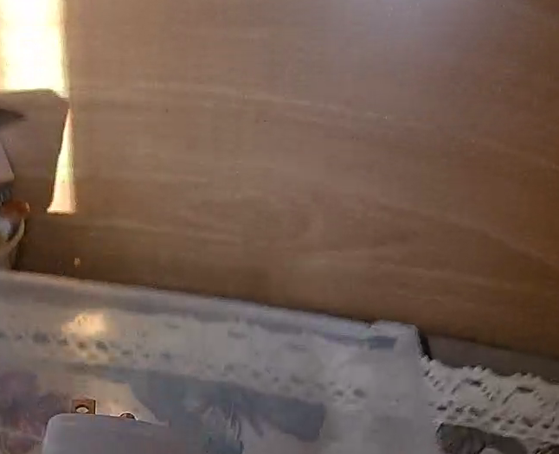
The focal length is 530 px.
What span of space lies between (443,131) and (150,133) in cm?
15.8

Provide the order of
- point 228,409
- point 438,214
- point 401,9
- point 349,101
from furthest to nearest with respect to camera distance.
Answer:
1. point 438,214
2. point 349,101
3. point 401,9
4. point 228,409

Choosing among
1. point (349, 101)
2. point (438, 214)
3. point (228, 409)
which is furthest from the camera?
point (438, 214)

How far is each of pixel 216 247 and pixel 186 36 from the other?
0.12 meters

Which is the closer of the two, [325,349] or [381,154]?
[325,349]

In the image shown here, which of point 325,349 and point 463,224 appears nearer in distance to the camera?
point 325,349

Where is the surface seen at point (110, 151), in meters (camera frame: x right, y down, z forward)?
(-0.092, -0.044, 0.289)

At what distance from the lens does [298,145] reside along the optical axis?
0.942 feet

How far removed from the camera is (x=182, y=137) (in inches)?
11.26

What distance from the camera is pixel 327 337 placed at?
0.27 m

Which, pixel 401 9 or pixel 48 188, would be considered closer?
pixel 401 9

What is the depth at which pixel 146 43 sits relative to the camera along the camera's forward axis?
0.865ft

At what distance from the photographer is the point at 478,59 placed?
26.2cm

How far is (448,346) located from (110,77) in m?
0.24

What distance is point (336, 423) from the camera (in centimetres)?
23.0

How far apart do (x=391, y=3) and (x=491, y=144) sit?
90 millimetres

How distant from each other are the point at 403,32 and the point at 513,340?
0.665ft

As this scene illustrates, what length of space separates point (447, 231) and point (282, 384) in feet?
0.45

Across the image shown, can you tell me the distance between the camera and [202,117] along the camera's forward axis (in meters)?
0.28

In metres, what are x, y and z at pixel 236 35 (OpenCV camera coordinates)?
(-0.016, -0.098, 0.262)

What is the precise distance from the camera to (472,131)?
0.28m

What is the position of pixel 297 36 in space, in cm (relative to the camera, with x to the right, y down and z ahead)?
(1.4, -9.7, 26.2)

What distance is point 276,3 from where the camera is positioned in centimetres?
25.5
